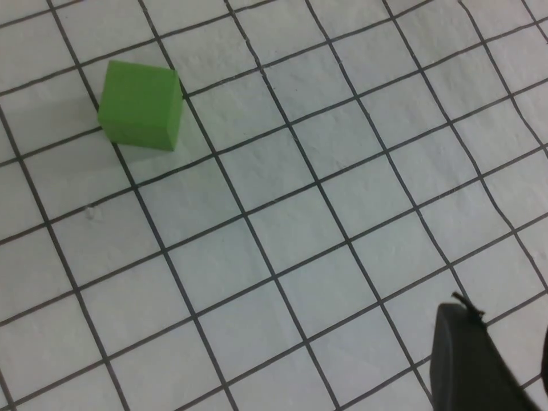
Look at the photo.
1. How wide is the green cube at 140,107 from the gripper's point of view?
4 cm, roughly.
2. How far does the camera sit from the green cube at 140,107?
Looks like 26 cm.
